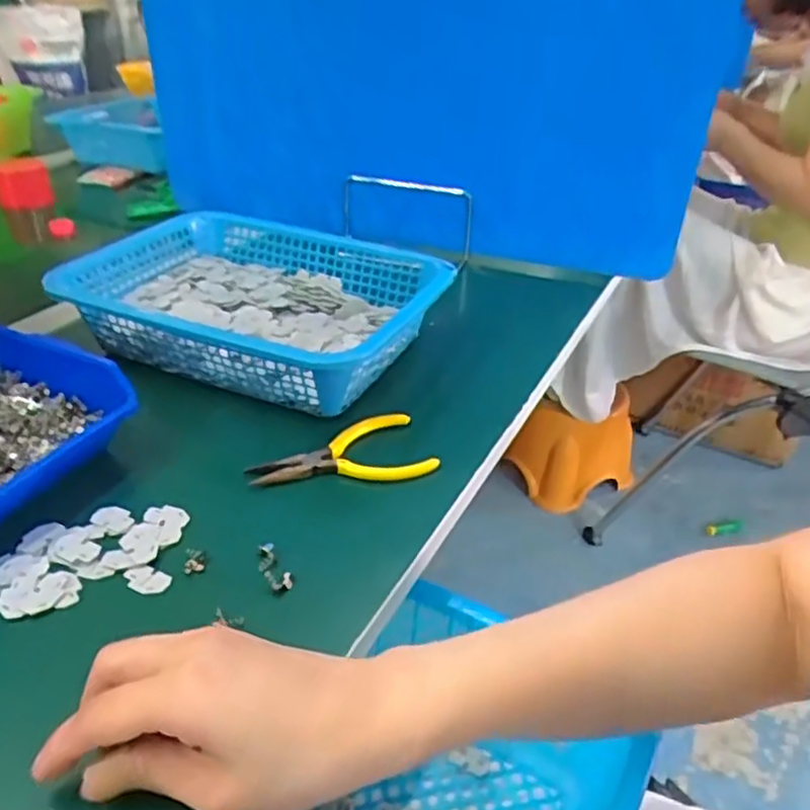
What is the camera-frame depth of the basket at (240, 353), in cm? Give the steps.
Edges: (54, 267), (412, 343)
Real span parallel to the image plane ≈ 31.4 cm
Apparent span = √((412 − 54)² + (343 − 267)²) = 366 px
Focal length ≈ 700 px
Distance from the camera = focal length × real span / apparent span = 700 × 31.4 / 366 = 60.1 cm
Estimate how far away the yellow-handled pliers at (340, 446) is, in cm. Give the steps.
Edges: (244, 472), (440, 464)
Real span parallel to the image plane ≈ 13.4 cm
Apparent span = √((440 − 244)² + (472 − 464)²) = 196 px
Distance from the camera = focal length × real span / apparent span = 700 × 13.4 / 196 = 47.9 cm
